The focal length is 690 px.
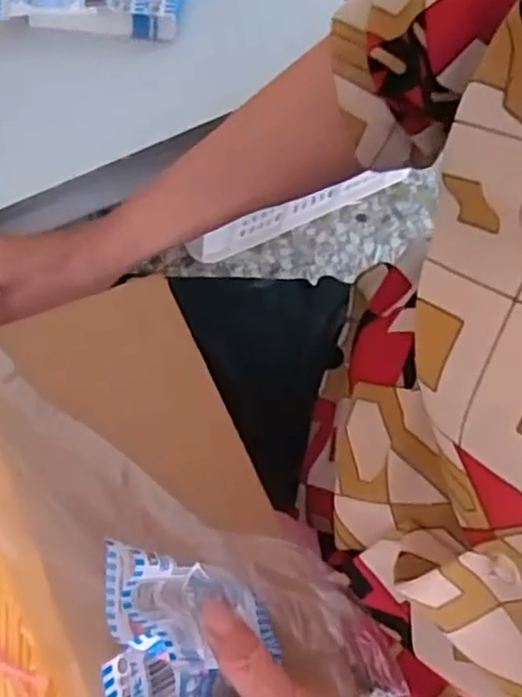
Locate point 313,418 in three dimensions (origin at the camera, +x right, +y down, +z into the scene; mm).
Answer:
(37, 53, 520)

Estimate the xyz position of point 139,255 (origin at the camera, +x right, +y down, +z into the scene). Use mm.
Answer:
(-78, -58, 436)

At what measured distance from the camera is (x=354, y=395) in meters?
0.387

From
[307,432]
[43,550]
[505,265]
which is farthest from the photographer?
[307,432]

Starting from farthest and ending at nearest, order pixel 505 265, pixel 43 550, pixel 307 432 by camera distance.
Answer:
pixel 307 432 > pixel 43 550 > pixel 505 265

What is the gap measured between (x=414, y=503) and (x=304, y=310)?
25.2 centimetres

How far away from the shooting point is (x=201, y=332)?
52.7 cm

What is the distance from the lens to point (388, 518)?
13.24 inches

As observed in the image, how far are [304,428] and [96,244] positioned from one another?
0.205 m

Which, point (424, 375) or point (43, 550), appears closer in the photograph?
point (424, 375)

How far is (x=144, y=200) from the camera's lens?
0.418 meters

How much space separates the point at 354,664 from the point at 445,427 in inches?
5.61

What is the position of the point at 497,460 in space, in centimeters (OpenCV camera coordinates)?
(7.8, 3.9, 24.8)

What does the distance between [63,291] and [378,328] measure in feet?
0.644

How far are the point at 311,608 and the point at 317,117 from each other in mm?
263

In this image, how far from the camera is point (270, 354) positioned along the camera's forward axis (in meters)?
0.532

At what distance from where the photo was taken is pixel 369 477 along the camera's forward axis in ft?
1.129

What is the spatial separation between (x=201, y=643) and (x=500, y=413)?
0.135 meters

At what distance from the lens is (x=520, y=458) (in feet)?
0.796

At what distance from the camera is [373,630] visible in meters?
0.335

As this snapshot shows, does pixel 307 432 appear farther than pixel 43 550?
Yes

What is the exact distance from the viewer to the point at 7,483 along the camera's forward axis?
35.2 cm

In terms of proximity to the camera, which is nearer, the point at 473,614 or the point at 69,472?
the point at 473,614
